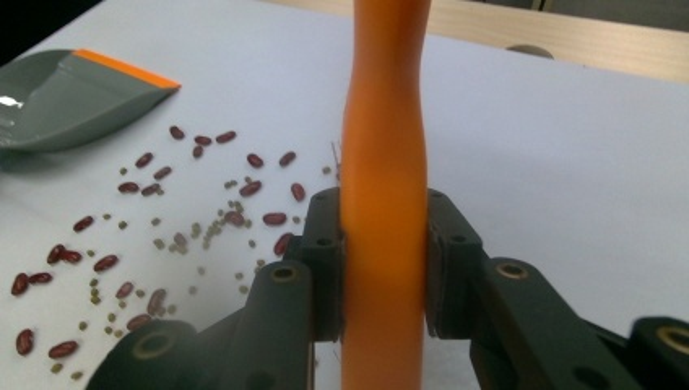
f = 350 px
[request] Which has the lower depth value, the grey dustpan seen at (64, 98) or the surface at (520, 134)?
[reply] the surface at (520, 134)
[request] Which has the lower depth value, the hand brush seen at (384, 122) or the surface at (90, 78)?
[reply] the hand brush seen at (384, 122)
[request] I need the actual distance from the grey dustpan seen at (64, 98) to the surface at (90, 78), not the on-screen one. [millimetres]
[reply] about 33 mm
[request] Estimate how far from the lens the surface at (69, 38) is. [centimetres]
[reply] about 44.5 cm
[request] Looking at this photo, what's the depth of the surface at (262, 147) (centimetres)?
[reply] about 28.9 cm
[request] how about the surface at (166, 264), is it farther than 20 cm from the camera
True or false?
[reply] true
